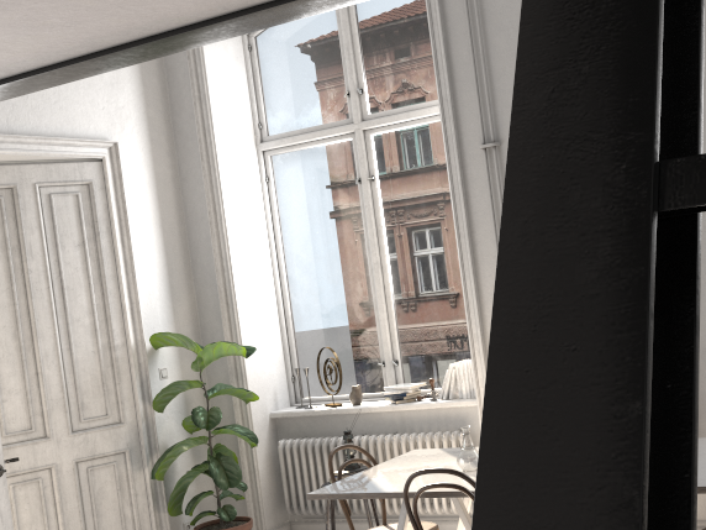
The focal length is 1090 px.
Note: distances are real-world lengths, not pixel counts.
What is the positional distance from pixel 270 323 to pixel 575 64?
24.8 feet

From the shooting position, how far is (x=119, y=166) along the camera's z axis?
24.4 feet

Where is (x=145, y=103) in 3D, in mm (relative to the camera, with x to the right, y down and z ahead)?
(-1439, -1122, 7781)

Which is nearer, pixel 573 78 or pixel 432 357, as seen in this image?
pixel 573 78

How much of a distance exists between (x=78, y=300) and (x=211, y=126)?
60.6 inches

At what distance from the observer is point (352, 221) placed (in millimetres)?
7818

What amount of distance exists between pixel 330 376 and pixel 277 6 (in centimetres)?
561

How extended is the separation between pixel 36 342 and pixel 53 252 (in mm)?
587

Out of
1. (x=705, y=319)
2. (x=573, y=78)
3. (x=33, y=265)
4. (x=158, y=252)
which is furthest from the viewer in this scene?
(x=158, y=252)

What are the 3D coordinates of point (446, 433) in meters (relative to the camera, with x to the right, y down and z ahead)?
(0.61, 1.09, 7.06)

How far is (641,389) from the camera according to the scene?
47 cm

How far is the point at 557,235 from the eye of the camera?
523mm

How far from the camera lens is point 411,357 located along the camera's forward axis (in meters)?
7.62

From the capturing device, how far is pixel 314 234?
8.00 m

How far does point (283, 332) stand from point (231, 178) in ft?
3.92

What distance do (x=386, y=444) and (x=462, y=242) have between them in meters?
1.49

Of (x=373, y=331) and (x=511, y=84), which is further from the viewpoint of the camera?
(x=373, y=331)

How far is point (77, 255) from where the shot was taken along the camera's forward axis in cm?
726

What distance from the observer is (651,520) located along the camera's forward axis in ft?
1.68

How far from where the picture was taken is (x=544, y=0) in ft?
1.94

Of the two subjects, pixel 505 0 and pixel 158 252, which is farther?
pixel 158 252

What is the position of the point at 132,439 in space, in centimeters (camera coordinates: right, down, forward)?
(-145, 115, 733)

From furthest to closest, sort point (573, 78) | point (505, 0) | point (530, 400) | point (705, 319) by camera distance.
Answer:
point (505, 0) > point (705, 319) > point (573, 78) > point (530, 400)
